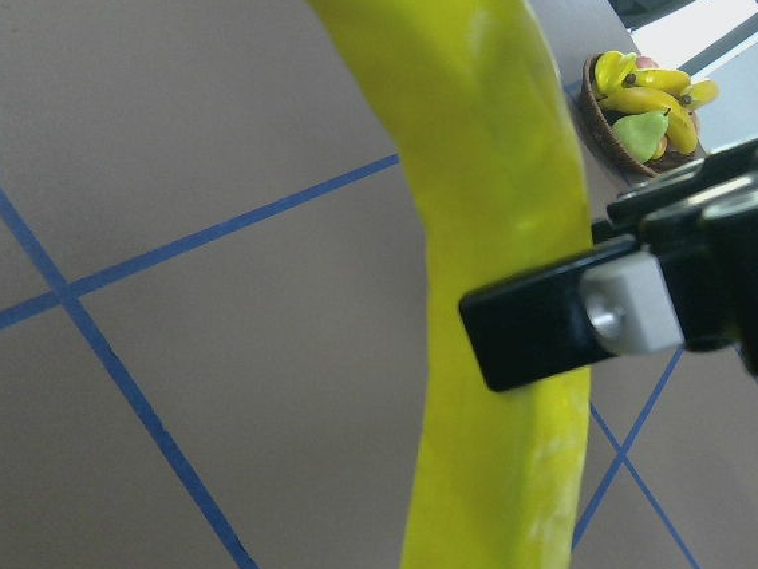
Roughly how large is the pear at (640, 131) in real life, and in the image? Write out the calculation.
Real span ≈ 6.8 cm
Edges: (640, 114), (640, 161)
Span in the image = 161 − 114 = 47 px
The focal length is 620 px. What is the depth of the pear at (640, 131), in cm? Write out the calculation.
Depth = focal length × real span / span in the image = 620 × 6.8 / 47 = 89.7 cm
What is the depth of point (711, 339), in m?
0.109
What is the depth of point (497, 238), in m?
0.139
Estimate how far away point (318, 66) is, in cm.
61.2
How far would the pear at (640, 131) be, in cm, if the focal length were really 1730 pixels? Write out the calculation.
Depth = focal length × real span / span in the image = 1730 × 6.8 / 47 = 250.3 cm
